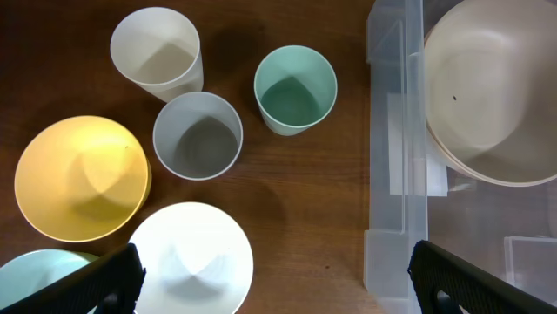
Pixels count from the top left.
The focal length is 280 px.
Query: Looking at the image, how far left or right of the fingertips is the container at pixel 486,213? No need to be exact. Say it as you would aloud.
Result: Two hundred fifty-one millimetres to the right.
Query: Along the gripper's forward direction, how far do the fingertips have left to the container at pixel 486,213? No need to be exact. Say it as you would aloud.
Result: Two hundred five millimetres.
